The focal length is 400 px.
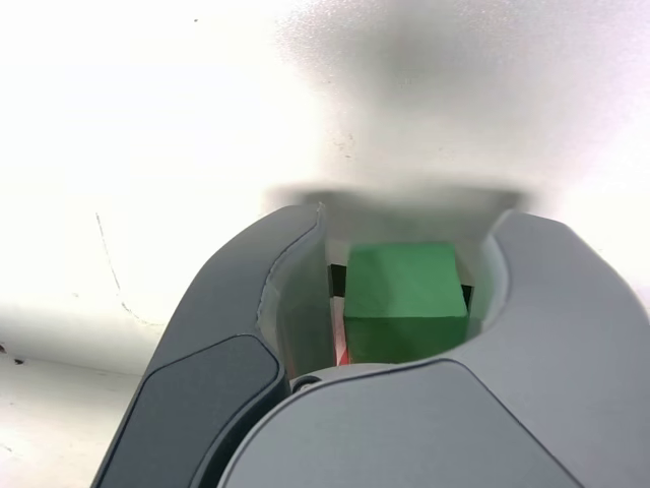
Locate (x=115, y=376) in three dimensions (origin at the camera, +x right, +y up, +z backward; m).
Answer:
(-0.125, -0.079, -0.237)

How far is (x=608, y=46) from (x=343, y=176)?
0.085 metres

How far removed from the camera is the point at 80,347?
0.222m

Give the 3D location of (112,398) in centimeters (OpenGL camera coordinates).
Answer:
(-13.5, -9.8, -25.2)

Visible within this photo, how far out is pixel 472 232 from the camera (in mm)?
151

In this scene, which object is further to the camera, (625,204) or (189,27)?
(625,204)

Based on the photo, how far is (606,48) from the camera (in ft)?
0.362

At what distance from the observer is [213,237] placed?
16.5 centimetres

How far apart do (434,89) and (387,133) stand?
0.064 feet

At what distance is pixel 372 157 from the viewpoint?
0.449 ft

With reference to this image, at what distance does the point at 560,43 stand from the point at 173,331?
4.96 inches

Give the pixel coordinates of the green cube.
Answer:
[406, 303]

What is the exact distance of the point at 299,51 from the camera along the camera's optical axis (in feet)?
0.390

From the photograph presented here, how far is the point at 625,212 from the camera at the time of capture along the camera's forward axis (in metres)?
0.140

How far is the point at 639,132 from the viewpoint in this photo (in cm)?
12.3

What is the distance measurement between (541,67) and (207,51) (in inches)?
3.94

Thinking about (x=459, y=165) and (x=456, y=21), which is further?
(x=459, y=165)

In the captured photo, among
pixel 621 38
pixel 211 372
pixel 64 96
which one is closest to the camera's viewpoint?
pixel 211 372
